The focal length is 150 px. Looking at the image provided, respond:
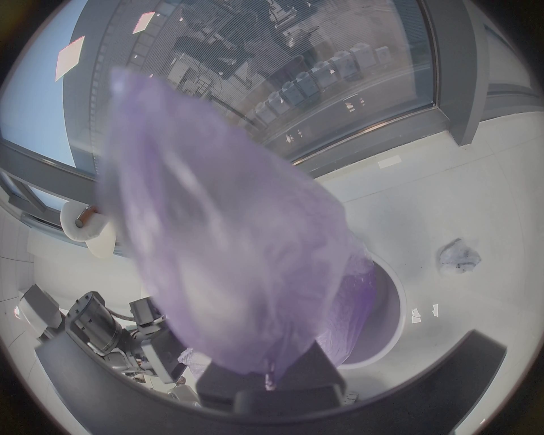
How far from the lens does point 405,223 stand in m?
0.337

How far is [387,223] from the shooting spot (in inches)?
14.66

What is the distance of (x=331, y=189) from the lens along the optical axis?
521 millimetres

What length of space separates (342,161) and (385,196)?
0.195 m

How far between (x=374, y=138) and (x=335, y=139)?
0.147 meters

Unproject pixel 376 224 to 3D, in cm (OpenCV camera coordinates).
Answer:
(32.6, 1.7, 39.4)

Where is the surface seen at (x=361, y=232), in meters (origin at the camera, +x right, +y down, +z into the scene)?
(0.286, 0.045, 0.421)

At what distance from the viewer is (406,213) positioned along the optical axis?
339mm

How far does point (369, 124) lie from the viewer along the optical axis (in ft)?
1.341

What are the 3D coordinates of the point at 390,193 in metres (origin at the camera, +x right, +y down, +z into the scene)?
(0.380, -0.080, 0.381)

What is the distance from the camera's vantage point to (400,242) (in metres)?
0.338

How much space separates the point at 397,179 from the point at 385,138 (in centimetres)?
14.3

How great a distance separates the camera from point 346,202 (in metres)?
0.472

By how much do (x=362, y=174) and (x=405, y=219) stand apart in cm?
20.9

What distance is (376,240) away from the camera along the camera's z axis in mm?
386

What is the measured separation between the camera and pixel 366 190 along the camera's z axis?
17.11 inches
